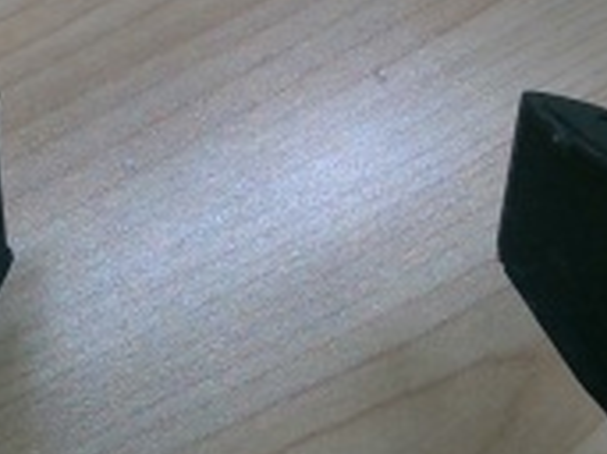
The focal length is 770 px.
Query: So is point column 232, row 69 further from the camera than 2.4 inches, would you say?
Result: yep
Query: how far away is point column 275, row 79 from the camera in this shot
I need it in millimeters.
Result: about 138 millimeters
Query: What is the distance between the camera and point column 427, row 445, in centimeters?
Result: about 11.9 centimeters
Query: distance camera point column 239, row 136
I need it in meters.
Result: about 0.132 meters
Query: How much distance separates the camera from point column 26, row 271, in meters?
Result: about 0.116 meters
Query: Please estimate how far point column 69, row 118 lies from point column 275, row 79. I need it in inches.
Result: about 1.5 inches
